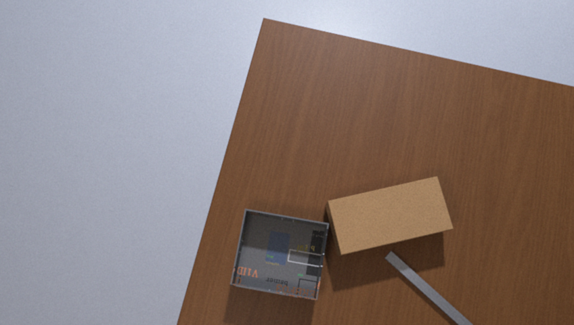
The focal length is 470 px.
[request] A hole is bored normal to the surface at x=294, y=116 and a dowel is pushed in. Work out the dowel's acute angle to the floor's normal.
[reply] 0 degrees
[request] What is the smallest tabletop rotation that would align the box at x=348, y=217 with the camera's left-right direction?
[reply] 13 degrees
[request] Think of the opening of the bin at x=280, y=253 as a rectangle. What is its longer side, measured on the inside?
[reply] 14.7 centimetres
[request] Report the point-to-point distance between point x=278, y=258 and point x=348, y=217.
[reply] 15.5 centimetres
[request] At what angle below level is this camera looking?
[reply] 77 degrees
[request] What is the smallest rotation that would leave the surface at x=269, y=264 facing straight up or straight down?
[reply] 0 degrees
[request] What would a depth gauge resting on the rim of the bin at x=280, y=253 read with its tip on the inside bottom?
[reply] 5.3 centimetres
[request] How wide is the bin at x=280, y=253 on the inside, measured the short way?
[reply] 13.0 centimetres
